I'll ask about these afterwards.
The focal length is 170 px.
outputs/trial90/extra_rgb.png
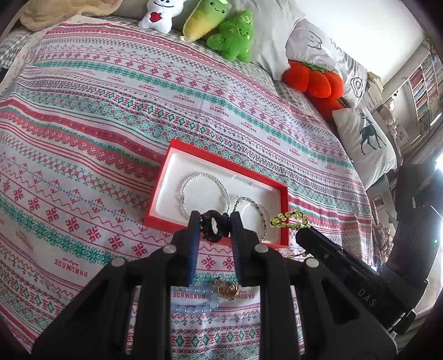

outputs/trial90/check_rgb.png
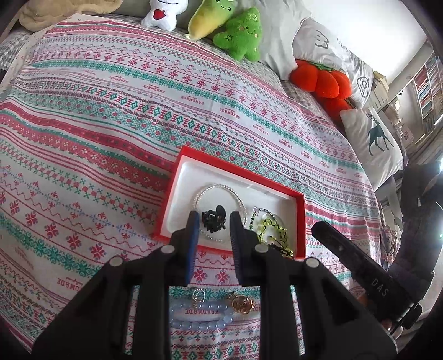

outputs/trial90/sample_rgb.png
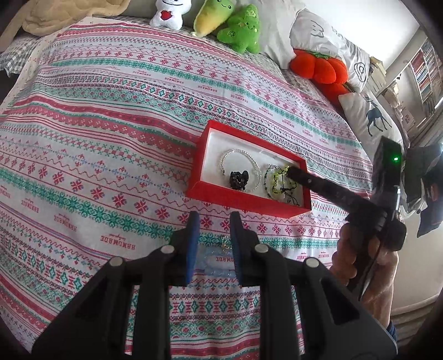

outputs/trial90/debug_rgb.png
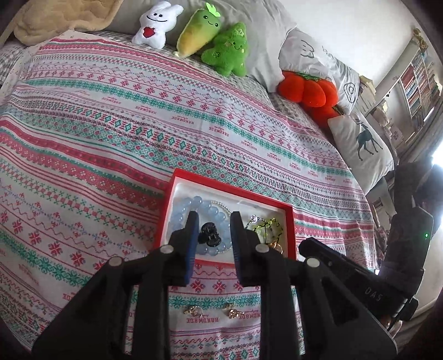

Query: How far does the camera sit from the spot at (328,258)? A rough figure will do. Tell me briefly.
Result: 12 cm from the camera.
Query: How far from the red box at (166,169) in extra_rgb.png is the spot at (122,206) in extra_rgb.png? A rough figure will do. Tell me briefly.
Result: I'd say 7 cm.
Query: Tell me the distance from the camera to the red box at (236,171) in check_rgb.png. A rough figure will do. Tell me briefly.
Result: It's roughly 19 cm from the lens.
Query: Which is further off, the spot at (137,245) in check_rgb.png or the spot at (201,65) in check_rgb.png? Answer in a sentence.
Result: The spot at (201,65) in check_rgb.png is the more distant one.
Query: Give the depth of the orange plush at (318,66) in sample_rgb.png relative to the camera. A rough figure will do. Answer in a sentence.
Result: The camera is 54 cm from the orange plush at (318,66) in sample_rgb.png.
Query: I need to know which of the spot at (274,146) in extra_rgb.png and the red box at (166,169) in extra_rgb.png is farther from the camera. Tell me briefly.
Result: It would be the spot at (274,146) in extra_rgb.png.
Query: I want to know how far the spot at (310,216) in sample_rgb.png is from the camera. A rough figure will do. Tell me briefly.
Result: Maybe 28 cm.
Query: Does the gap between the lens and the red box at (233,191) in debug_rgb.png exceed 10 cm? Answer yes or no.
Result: yes
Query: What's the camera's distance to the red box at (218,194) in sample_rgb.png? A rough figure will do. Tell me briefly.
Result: It's 20 cm away.
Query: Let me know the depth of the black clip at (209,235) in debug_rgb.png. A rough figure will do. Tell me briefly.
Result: 16 cm or so.
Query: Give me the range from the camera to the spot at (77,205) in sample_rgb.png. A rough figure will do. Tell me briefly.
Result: Its depth is about 14 cm.
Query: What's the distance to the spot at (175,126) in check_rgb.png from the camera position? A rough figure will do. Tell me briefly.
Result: It's about 22 cm away.
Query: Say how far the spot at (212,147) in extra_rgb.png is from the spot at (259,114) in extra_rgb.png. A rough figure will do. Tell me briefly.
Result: roughly 17 cm
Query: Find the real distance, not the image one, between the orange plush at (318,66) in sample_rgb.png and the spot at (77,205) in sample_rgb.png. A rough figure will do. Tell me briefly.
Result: Just about 90 cm.
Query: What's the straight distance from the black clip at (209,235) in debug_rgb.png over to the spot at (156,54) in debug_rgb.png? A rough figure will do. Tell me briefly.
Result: Approximately 39 cm.
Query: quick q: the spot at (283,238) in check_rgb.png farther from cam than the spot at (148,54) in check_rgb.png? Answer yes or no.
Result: no
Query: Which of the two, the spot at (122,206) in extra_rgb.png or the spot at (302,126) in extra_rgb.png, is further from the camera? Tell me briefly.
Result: The spot at (302,126) in extra_rgb.png is further away.
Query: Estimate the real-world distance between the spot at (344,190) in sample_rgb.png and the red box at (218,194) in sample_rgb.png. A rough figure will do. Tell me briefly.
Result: Roughly 14 cm.
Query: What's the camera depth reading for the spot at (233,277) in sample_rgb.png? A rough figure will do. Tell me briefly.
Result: Roughly 19 cm.
